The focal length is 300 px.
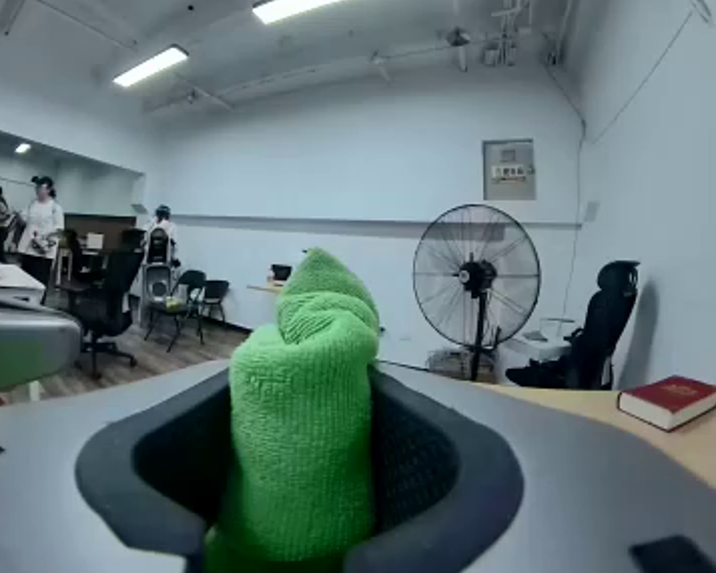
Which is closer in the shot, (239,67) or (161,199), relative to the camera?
(239,67)

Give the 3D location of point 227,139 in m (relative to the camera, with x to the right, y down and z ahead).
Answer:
(-1.734, -1.945, 3.501)

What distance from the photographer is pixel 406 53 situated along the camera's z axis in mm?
2256

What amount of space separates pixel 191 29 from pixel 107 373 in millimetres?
3299

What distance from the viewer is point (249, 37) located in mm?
2289

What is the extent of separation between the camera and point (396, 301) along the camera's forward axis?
10.036ft

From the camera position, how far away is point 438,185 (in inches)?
107.92

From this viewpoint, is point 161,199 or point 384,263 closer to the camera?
point 384,263

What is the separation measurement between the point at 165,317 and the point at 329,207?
2.478 metres

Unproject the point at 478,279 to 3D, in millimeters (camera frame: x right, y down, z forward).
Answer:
(667, -24, 1701)

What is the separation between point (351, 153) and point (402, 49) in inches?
45.45

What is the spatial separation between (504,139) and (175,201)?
14.383ft

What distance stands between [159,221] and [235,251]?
1026 mm

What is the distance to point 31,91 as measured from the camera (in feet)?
6.467

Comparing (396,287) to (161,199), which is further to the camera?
(161,199)

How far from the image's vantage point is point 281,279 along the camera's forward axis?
306.5cm

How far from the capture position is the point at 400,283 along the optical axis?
303.4 centimetres

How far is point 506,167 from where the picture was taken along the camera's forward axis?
2.515 meters

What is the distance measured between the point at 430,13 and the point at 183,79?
116.55 inches

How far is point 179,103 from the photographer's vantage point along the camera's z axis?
10.594 feet

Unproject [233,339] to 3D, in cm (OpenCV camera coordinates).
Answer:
(-141.3, 66.0, 341.0)
